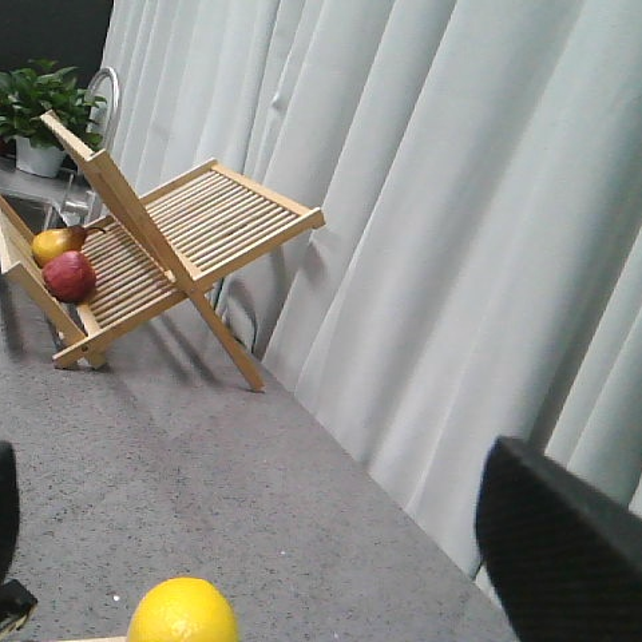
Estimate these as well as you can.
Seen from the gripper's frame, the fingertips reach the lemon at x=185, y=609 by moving 40 millimeters to the left, 222 millimeters down and 193 millimeters forward.
